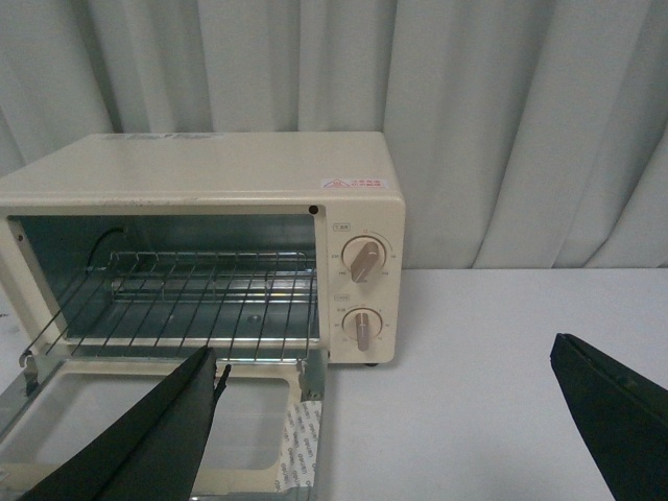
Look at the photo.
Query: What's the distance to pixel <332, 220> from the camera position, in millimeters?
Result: 328
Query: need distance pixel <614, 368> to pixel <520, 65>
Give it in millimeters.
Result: 463
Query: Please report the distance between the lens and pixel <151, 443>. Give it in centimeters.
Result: 7.2
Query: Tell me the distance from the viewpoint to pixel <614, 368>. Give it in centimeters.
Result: 8.2
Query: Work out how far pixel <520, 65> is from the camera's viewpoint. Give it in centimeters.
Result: 45.4
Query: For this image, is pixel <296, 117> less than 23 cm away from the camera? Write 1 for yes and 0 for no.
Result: 0
